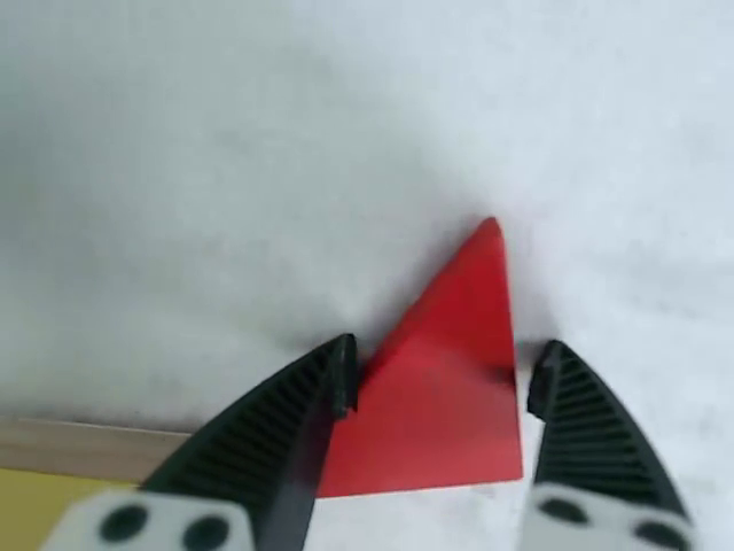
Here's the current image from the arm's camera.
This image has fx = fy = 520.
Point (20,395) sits 5 inches from the camera.
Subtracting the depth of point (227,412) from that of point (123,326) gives 1 inch.
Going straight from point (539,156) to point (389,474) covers 4 inches.
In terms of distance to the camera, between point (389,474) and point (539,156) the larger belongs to point (389,474).
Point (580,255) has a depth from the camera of 4 inches.
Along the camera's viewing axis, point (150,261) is 5 inches out.
